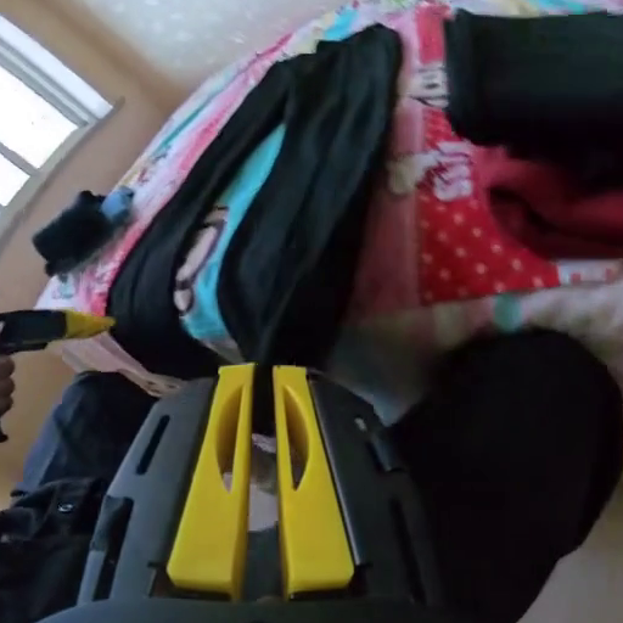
### What's the range from the camera to point 10,183?
The z-distance from the camera to point 10,183 is 138.9 cm.

### what's the real distance point 117,281 to point 101,281
Point 101,281 lies at a distance from point 117,281 of about 9.3 cm.

### camera to point 18,432 distance pls
Relative to the camera, point 18,432 sits at a depth of 122.1 cm.

### State how much farther from the camera point 117,281 is than point 206,346.
The range offset of point 117,281 beyond point 206,346 is 13.4 cm.

### What depth does the camera see point 213,533 at?
The scene depth at point 213,533 is 5.7 cm.

### Can you tell if point 179,308 is closer to the camera than point 101,281? True or false?
true

### From point 206,346, how far is point 10,183?
The distance separating point 206,346 and point 10,183 is roughly 194.8 cm.

